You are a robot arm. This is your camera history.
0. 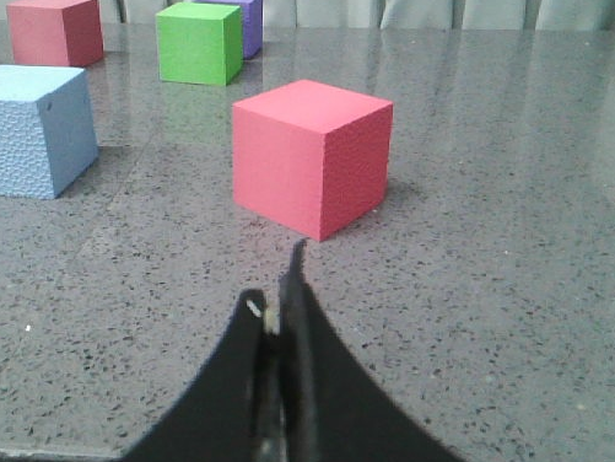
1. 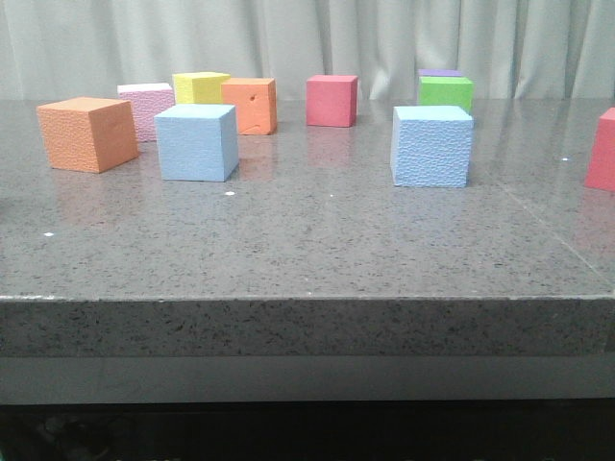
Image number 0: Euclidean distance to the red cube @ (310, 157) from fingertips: 177 millimetres
